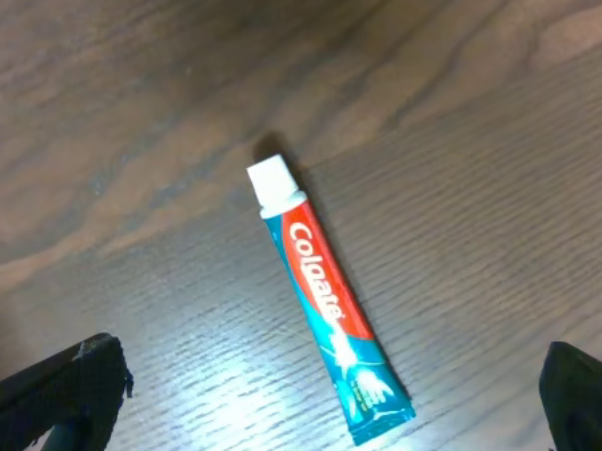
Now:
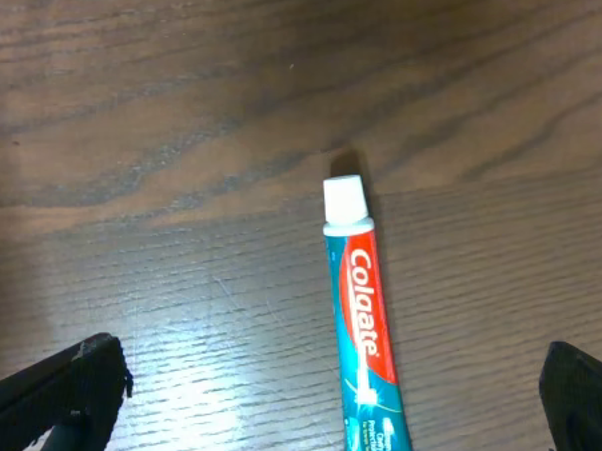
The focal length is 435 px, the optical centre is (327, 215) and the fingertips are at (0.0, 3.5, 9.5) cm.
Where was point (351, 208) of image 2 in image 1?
[280, 187]
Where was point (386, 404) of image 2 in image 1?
[367, 360]
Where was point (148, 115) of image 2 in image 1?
[70, 152]
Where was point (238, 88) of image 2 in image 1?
[145, 104]
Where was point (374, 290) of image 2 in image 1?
[322, 257]
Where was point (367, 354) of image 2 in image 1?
[334, 318]
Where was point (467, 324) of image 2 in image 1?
[427, 266]
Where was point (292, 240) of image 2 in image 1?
[239, 232]
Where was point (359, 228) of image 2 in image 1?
[292, 203]
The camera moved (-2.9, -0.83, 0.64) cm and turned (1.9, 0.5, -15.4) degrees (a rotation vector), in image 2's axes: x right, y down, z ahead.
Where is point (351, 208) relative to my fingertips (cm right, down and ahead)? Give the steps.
Same point in image 1: (280, 187)
Lens distortion: small
With the camera's turn undone = (280, 187) rotated by (-1.9, -0.5, 15.4) degrees = (283, 189)
Parallax in x = 283 - 351 = -68 px
Pixels from centre = 283 - 327 = -44 px
Depth = (focal length * move right - pixels from centre * move ahead) / parallax = (435 * (-2.9) - (-44) * 0.64) / (-68) = (-1261.5 - (-28.16)) / (-68) = -1233.34 / (-68) = 18.1 cm
Right of the camera = (x - centre x) * depth / focal length = (351 - 327) * 18.1 / 435 = 1.0 cm
Down from the camera = (y - centre y) * depth / focal length = (208 - 215) * 18.1 / 435 = -0.3 cm
Offset = (right, down, depth) - fingertips = (1.0, -0.3, 18.1) - (0.0, 3.5, 9.5) = (1.0, -3.8, 8.6) cm
Is that point where the fingertips would close? no
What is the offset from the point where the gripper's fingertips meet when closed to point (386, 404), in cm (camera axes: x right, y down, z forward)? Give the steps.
Same point in image 1: (367, 360)
Lens distortion: small
With the camera's turn undone = (367, 360) rotated by (-1.9, -0.5, 15.4) degrees = (321, 381)
Parallax in x = 321 - 386 = -65 px
Pixels from centre = 321 - 327 = -6 px
Depth = (focal length * move right - pixels from centre * move ahead) / parallax = (435 * (-2.9) - (-6) * 0.64) / (-65) = (-1261.5 - (-3.84)) / (-65) = -1257.66 / (-65) = 19.3 cm
Right of the camera = (x - centre x) * depth / focal length = (386 - 327) * 19.3 / 435 = 2.6 cm
Down from the camera = (y - centre y) * depth / focal length = (404 - 215) * 19.3 / 435 = 8.4 cm
Offset = (right, down, depth) - fingertips = (2.6, 8.4, 19.3) - (0.0, 3.5, 9.5) = (2.6, 4.9, 9.8) cm
Is that point where the fingertips would close? no
